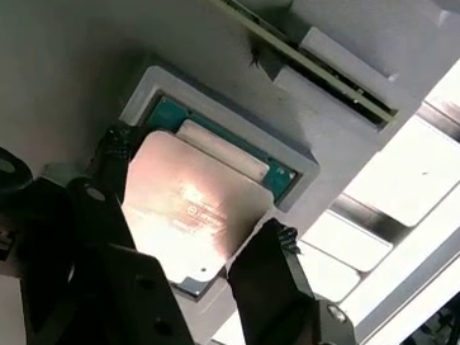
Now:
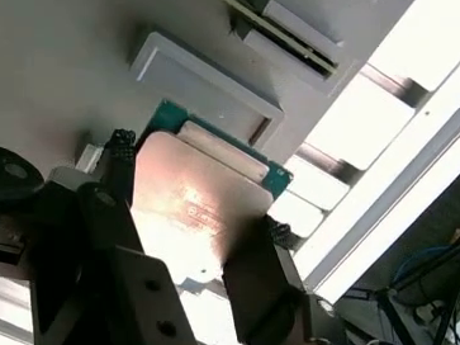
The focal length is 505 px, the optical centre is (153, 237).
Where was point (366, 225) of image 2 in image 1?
[410, 287]
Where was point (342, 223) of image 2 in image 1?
[384, 285]
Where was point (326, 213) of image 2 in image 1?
[363, 275]
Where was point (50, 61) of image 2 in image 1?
[20, 100]
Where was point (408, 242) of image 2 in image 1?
hidden
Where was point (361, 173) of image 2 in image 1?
[408, 229]
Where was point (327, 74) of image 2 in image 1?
[382, 123]
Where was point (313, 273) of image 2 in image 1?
hidden
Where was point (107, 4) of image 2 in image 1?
[91, 28]
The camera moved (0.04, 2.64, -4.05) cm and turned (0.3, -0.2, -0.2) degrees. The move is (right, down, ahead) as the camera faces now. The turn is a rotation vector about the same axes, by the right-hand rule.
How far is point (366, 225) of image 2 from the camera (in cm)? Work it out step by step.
In image 1: (410, 287)
Lens distortion: small
With the camera's turn undone = (410, 287) rotated by (-0.3, 0.2, 0.2) degrees = (412, 291)
Parallax in y = 291 - 225 = 66 px
Pixels from centre = 291 - 237 = 54 px
Depth = (focal length * move down - pixels from centre * move ahead) / parallax = (505 * 2.64 - 54 * (-4.05)) / 66 = (1333.2 - (-218.7)) / 66 = 1551.9 / 66 = 23.5 cm
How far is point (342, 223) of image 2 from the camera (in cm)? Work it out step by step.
In image 1: (384, 285)
Lens distortion: small
With the camera's turn undone = (384, 285) rotated by (-0.3, 0.2, 0.2) degrees = (386, 289)
Parallax in y = 289 - 223 = 66 px
Pixels from centre = 289 - 237 = 52 px
Depth = (focal length * move down - pixels from centre * move ahead) / parallax = (505 * 2.64 - 52 * (-4.05)) / 66 = (1333.2 - (-210.6)) / 66 = 1543.8 / 66 = 23.4 cm
